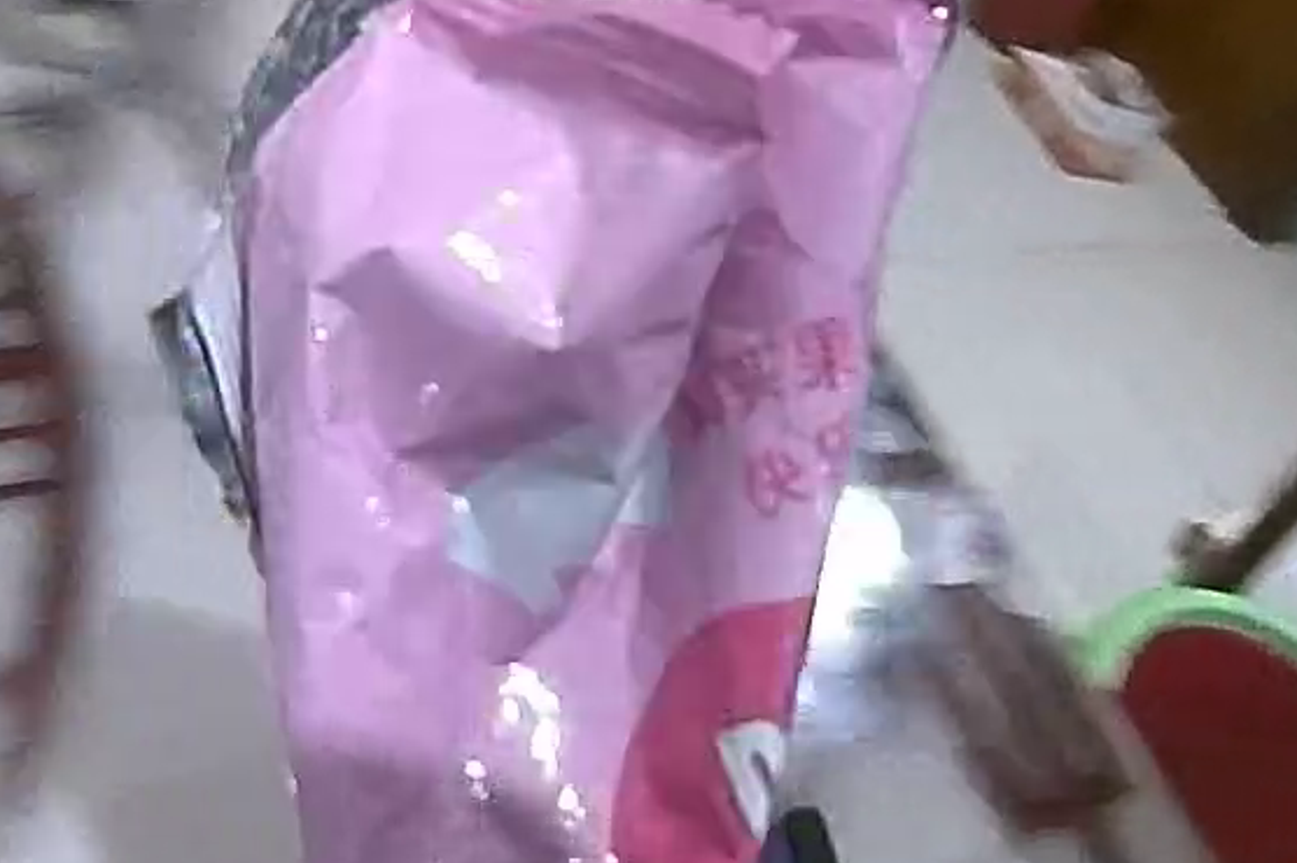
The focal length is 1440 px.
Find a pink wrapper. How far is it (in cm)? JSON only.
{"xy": [561, 246], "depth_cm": 8.4}
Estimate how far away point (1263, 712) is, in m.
0.554
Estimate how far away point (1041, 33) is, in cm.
232.4
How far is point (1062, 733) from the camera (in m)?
0.351
